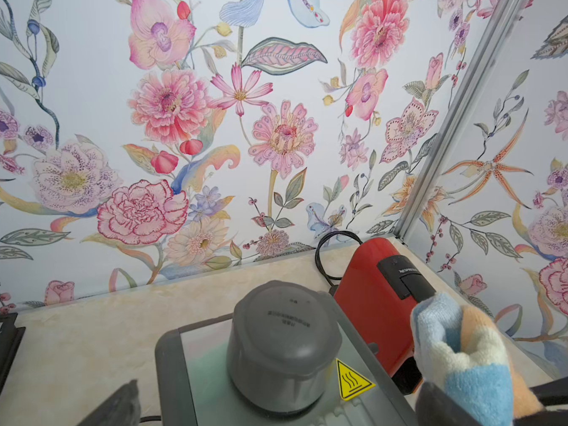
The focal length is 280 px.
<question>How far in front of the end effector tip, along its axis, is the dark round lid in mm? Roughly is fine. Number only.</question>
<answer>67</answer>
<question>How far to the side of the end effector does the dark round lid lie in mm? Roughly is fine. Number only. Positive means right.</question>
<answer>+5</answer>
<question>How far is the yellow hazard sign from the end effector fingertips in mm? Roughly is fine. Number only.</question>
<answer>134</answer>
